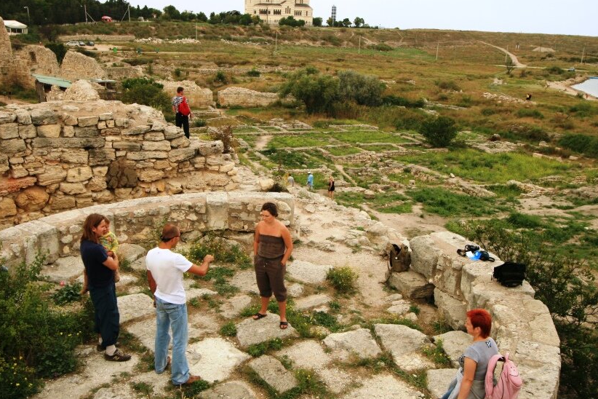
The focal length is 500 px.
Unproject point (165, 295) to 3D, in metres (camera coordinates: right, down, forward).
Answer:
(-1.18, 0.85, 4.37)

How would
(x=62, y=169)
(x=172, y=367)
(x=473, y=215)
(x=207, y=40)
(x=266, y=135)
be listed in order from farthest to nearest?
(x=207, y=40)
(x=266, y=135)
(x=473, y=215)
(x=62, y=169)
(x=172, y=367)

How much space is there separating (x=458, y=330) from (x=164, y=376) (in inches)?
139

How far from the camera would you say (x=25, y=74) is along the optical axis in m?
30.3

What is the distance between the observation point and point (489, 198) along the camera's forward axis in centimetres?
1774

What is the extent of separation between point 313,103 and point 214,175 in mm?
23043

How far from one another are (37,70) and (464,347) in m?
32.0

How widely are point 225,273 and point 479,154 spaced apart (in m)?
20.5

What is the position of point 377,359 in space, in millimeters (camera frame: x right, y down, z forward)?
(834, 1703, 5263)

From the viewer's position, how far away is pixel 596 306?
906 centimetres

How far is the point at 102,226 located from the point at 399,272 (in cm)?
449

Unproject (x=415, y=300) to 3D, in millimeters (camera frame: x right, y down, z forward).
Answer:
(1650, 1434, 7044)

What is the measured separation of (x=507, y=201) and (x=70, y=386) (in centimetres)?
1605

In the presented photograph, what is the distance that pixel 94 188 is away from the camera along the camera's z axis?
946 cm

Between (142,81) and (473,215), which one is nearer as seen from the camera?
(473,215)

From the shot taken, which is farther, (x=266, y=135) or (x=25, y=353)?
(x=266, y=135)

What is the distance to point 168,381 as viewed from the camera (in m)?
4.55

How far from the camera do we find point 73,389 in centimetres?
439

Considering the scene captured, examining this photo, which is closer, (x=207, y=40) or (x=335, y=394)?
(x=335, y=394)

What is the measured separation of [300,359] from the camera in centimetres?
513

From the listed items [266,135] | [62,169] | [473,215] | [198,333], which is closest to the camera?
[198,333]

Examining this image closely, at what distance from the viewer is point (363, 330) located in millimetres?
5810

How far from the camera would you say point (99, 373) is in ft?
15.2
